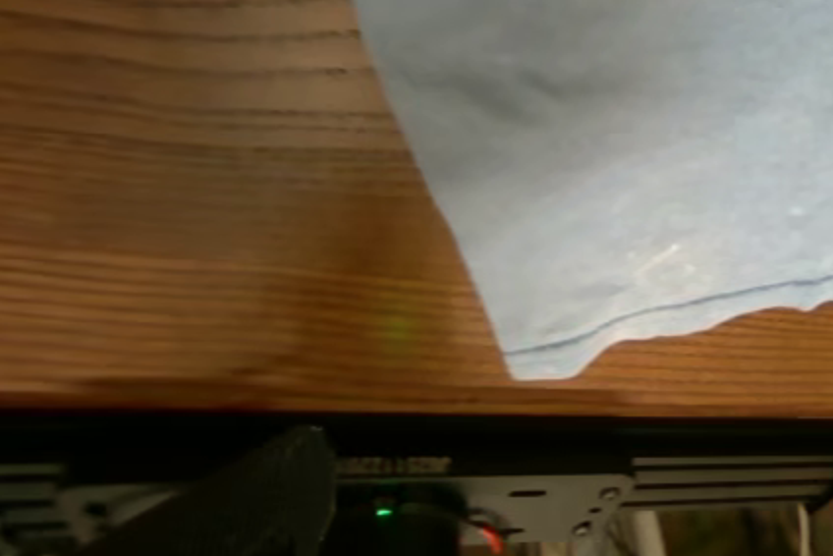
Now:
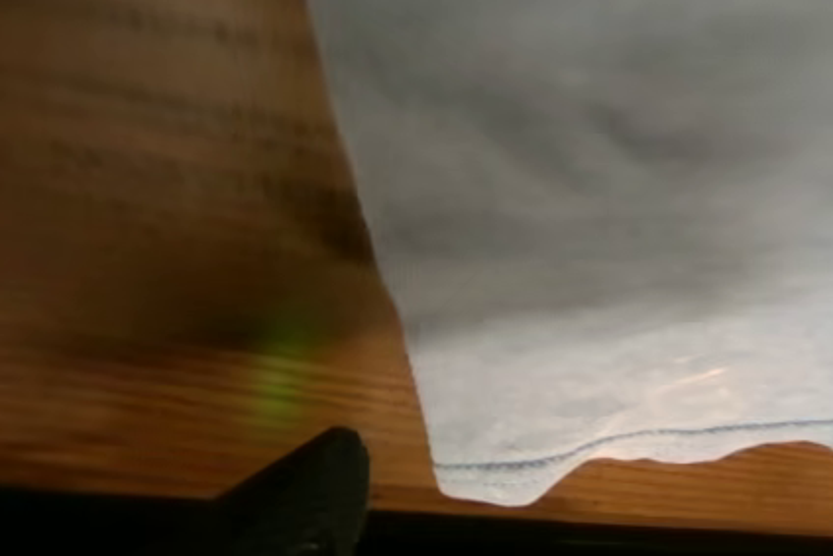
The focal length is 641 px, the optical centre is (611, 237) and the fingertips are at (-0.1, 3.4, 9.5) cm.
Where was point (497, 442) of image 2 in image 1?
[540, 328]
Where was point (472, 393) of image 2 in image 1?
[514, 290]
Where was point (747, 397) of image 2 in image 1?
[710, 270]
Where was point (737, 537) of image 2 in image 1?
[773, 422]
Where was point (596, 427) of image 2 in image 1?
[606, 307]
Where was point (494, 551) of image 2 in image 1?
[568, 440]
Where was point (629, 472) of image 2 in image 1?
[654, 357]
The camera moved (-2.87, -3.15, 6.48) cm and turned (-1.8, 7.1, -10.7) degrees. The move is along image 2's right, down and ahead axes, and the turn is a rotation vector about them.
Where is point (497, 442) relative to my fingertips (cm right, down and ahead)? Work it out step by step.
In image 1: (540, 328)
Lens distortion: small
Without the rotation = (540, 328) rotated by (1.8, -7.1, 10.7) degrees = (445, 287)
Disparity in y = 287 − 442 = -155 px
Pixels from centre = 287 − 237 = 50 px
Depth = (focal length × move down − pixels from centre × move ahead) ÷ disparity = (641 × (-3.15) − 50 × 6.48) ÷ (-155) = (-2019.15 − 324) ÷ (-155) = -2343.15 ÷ (-155) = 15.1 cm
Right of the camera = (x − centre x) × depth ÷ focal length = (497 − 611) × 15.1 ÷ 641 = -2.7 cm
Down from the camera = (y − centre y) × depth ÷ focal length = (442 − 237) × 15.1 ÷ 641 = 4.8 cm
From the fingertips = (right, down, depth) − fingertips = (-2.7, 4.8, 15.1) − (-0.1, 3.4, 9.5) = (-2.6, 1.4, 5.6) cm
Between the fingers? no
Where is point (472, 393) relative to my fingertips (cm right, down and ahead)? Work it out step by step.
In image 1: (514, 290)
Lens distortion: small
Without the rotation = (514, 290) rotated by (1.8, -7.1, 10.7) degrees = (425, 244)
Disparity in y = 244 − 393 = -149 px
Pixels from centre = 244 − 237 = 7 px
Depth = (focal length × move down − pixels from centre × move ahead) ÷ disparity = (641 × (-3.15) − 7 × 6.48) ÷ (-149) = (-2019.15 − 45.36) ÷ (-149) = -2064.51 ÷ (-149) = 13.9 cm
Right of the camera = (x − centre x) × depth ÷ focal length = (472 − 611) × 13.9 ÷ 641 = -3.0 cm
Down from the camera = (y − centre y) × depth ÷ focal length = (393 − 237) × 13.9 ÷ 641 = 3.4 cm
From the fingertips = (right, down, depth) − fingertips = (-3.0, 3.4, 13.9) − (-0.1, 3.4, 9.5) = (-2.9, 0.0, 4.4) cm
Between the fingers? no
